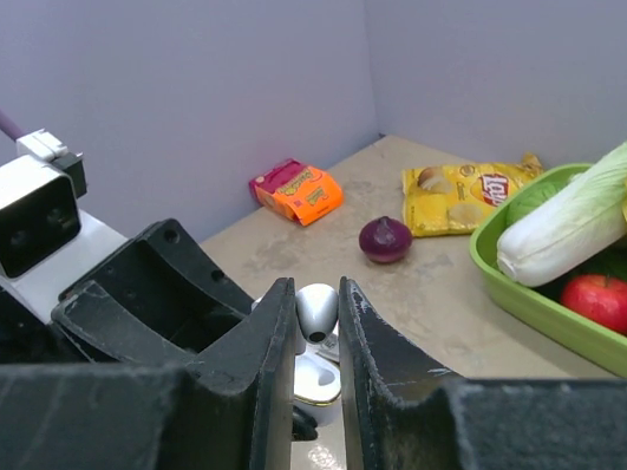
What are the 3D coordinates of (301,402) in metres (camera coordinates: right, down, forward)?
(-0.005, 0.068, 0.190)

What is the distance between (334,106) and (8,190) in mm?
809

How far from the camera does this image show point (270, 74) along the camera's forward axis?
2.720 ft

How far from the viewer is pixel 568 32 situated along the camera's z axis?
23.98 inches

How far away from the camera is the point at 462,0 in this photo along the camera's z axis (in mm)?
713

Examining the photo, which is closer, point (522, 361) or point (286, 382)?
point (286, 382)

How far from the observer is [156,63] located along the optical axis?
70.6 centimetres

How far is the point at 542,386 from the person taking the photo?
3.3 centimetres

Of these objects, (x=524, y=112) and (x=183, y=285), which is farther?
(x=524, y=112)

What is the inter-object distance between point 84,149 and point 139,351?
1.927 feet

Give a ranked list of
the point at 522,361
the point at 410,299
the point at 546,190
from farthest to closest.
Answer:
the point at 410,299
the point at 546,190
the point at 522,361

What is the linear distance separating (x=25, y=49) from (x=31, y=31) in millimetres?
24

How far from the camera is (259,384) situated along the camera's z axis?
6.7 cm

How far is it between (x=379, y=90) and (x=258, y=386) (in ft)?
3.182

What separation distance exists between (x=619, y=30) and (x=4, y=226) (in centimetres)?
67.4

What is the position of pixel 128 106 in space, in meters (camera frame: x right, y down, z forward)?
(-0.281, -0.194, 0.706)

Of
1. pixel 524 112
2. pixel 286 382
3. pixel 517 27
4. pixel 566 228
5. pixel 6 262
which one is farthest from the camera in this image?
pixel 524 112

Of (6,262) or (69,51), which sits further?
(69,51)

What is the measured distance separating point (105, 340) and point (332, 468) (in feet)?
1.131

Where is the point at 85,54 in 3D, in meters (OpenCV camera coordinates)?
(-0.317, -0.251, 0.646)

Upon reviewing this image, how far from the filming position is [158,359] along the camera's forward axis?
20.1 cm

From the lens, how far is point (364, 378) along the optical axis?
0.240ft

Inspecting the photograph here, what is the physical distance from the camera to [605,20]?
567 mm
